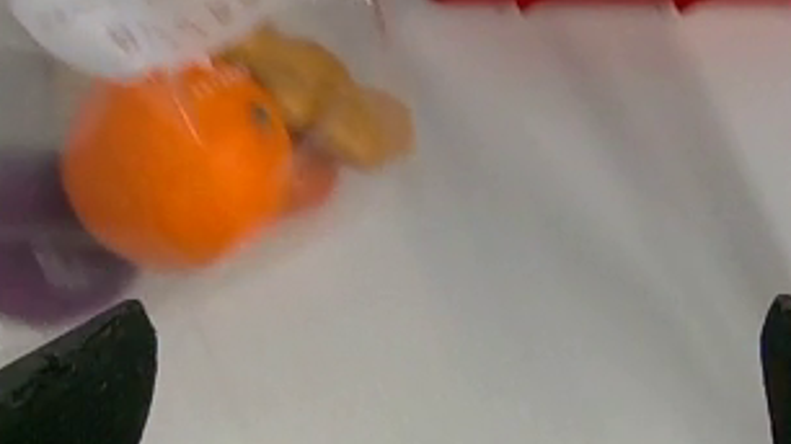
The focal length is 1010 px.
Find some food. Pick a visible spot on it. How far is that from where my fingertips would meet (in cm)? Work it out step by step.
Where the fingertips would meet: pixel (454, 319), depth ≈ 14.9 cm
Food: pixel (182, 161), depth ≈ 32.0 cm
Forward = object depth - fingertip depth = 32.0 - 14.9 = 17.1 cm
Right of the fingertips ≈ -8.8 cm
Down from the fingertips ≈ -3.0 cm
Distance = √(forward² + right² + down²) = √(17.1² + (-8.8)² + (-3.0)²) = 19.5 cm
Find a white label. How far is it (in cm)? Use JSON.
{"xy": [153, 3], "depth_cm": 32.0}
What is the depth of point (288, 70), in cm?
37.9
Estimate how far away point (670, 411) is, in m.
0.557
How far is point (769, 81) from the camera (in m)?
0.731
